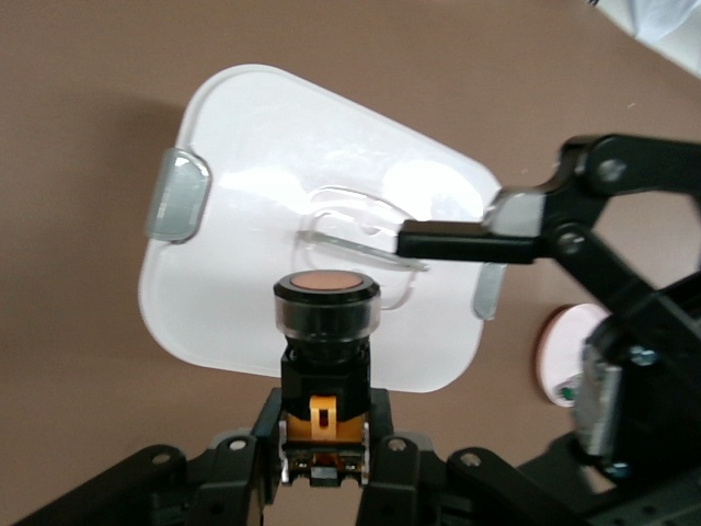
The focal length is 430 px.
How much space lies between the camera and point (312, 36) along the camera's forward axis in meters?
0.49

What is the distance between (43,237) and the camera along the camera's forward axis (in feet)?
1.29

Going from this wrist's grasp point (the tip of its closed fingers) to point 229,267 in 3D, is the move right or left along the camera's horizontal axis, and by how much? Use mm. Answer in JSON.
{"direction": "left", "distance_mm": 84}

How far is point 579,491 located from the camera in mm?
128

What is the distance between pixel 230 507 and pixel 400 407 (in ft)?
1.77

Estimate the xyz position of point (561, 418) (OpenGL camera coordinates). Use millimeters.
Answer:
(376, -273, -764)

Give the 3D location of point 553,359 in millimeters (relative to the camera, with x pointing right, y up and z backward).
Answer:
(336, -155, -711)

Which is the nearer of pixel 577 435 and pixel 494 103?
pixel 577 435

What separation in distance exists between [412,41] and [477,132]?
155mm

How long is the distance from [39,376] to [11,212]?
0.16 meters

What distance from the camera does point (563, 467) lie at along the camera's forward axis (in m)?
0.14

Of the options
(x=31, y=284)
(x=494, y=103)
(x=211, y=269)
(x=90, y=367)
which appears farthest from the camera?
(x=494, y=103)

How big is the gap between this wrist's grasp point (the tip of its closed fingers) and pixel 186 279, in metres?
0.19

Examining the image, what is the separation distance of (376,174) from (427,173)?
0.06 m

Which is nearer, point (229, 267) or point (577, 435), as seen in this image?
point (577, 435)

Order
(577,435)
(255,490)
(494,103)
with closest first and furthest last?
(255,490)
(577,435)
(494,103)

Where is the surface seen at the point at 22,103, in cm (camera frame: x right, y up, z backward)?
(-29.6, 14.7, -37.6)

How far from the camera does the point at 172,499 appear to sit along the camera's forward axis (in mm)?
106

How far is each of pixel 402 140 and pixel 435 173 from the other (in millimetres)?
46

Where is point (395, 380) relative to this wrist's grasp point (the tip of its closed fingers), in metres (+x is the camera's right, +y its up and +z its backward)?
(0.051, -0.047, -0.245)

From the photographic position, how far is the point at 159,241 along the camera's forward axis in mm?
299

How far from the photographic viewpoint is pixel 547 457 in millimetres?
143

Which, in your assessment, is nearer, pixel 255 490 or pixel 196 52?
pixel 255 490

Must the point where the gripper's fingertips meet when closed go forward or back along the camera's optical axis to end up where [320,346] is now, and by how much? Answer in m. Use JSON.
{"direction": "back", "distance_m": 0.041}

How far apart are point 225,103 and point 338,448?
26.5cm

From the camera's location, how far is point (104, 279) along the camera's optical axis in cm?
41.9

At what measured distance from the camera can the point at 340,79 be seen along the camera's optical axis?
50.9 cm
